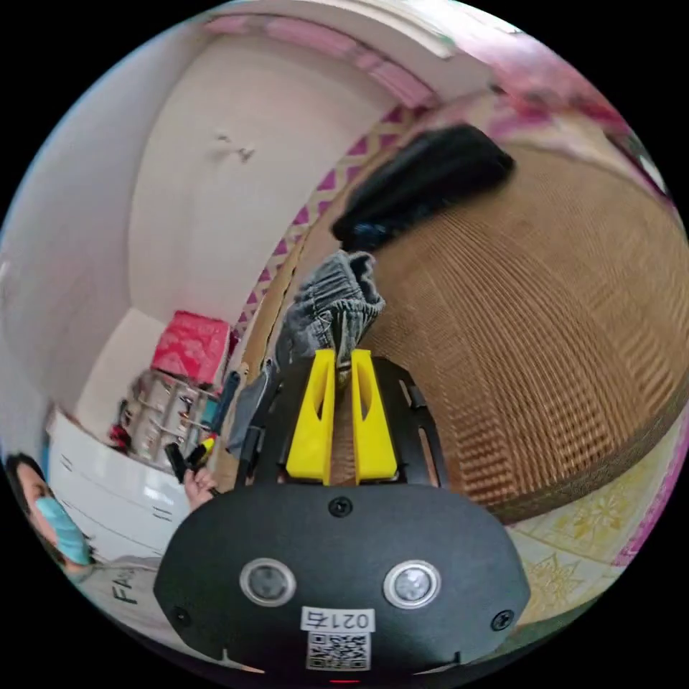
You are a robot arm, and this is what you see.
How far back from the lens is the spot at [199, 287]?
2.36 metres

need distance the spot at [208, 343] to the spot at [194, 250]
1.38 metres

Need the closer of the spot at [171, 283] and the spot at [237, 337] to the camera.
The spot at [171, 283]

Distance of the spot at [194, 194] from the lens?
1.39 metres

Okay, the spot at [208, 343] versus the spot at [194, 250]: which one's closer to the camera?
The spot at [194, 250]

